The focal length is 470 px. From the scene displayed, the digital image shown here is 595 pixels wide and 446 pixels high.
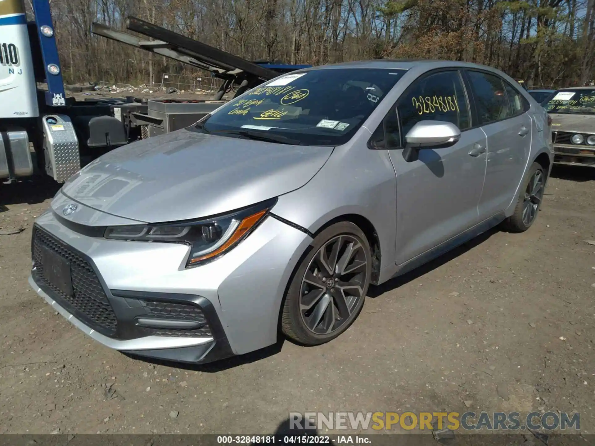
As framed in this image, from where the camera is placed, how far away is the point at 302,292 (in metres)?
2.64

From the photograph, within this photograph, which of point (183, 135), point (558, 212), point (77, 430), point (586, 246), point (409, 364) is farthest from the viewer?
point (558, 212)

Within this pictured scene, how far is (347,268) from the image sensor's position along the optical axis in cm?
292

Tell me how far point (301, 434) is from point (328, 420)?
0.53 feet

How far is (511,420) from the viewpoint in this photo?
2401 millimetres

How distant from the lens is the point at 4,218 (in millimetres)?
5268

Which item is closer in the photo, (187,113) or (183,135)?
(183,135)

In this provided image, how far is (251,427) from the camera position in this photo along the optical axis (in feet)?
7.61

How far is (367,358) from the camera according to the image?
2.86 m

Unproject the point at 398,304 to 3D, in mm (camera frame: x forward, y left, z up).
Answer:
(3508, -757, -612)

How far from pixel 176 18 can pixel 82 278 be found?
35762 mm

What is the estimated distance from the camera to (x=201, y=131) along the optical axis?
357 cm

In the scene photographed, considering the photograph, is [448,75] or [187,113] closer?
[448,75]

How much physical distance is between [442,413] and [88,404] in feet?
6.06

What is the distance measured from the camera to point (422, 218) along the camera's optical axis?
10.8 feet

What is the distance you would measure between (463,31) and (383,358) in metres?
26.0

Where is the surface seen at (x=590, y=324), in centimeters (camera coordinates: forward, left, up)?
(329, -206, -72)

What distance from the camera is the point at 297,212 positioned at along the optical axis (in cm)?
248

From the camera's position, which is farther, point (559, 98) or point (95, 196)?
point (559, 98)

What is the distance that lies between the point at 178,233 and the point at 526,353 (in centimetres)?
226

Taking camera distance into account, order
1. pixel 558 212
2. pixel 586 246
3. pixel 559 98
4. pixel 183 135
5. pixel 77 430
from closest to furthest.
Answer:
pixel 77 430 < pixel 183 135 < pixel 586 246 < pixel 558 212 < pixel 559 98

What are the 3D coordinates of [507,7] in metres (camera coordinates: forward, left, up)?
(28.11, -12.64, 12.99)

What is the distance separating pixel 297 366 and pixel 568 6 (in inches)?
1525
